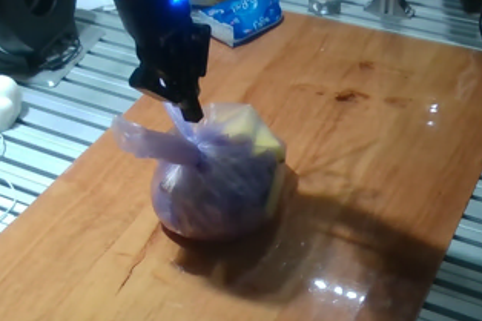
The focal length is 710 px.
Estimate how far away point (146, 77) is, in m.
0.749
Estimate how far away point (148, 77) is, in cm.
74.8
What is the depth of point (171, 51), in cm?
75.7
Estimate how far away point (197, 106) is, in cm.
83.5
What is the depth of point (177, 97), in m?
0.793
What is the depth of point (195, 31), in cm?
80.5
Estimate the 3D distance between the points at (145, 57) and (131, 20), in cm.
4.1
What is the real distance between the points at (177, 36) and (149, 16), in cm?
5.9
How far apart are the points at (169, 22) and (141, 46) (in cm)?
4.3
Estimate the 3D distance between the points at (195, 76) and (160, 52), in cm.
6.5
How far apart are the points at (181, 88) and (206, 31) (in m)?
0.074
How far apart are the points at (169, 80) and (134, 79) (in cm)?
5.1
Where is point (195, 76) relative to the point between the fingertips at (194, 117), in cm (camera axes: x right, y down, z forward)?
0.6, -4.1, -3.5
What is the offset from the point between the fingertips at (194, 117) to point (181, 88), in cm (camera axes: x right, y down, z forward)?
-0.8, -2.3, -5.0
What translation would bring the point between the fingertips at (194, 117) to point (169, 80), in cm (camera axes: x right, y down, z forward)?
-2.1, -3.1, -5.4
